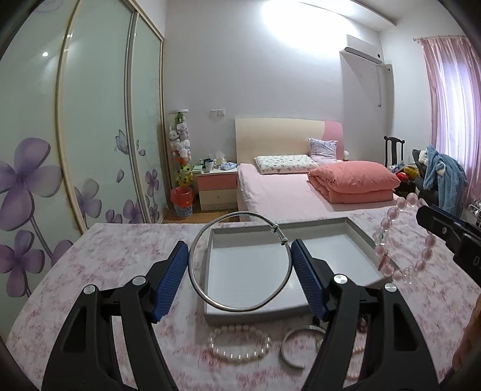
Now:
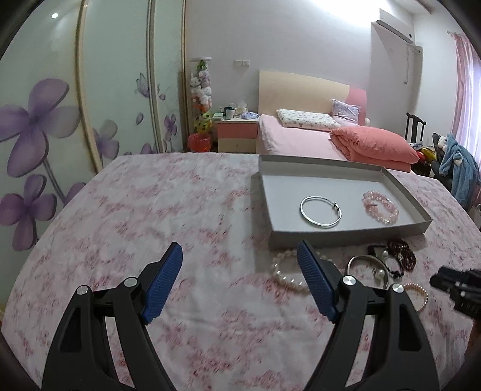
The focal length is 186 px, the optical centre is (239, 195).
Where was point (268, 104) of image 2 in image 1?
[246, 151]
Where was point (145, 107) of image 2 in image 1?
[125, 164]
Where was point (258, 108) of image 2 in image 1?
[236, 157]
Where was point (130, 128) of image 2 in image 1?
[112, 186]
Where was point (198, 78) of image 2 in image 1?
[176, 132]
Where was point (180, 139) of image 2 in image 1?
[163, 193]
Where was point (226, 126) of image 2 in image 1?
[206, 178]
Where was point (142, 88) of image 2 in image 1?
[122, 145]
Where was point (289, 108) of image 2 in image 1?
[267, 153]
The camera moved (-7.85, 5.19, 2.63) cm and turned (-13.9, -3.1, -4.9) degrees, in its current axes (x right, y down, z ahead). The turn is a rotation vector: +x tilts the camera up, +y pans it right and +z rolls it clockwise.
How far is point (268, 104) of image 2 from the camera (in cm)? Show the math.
Same point in image 1: (246, 151)
Lens distortion: too large to triangulate
Depth by eye ≈ 198.0 cm
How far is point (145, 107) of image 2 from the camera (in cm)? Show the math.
Same point in image 1: (125, 164)
Lens distortion: too large to triangulate
Depth by eye ≈ 116.3 cm
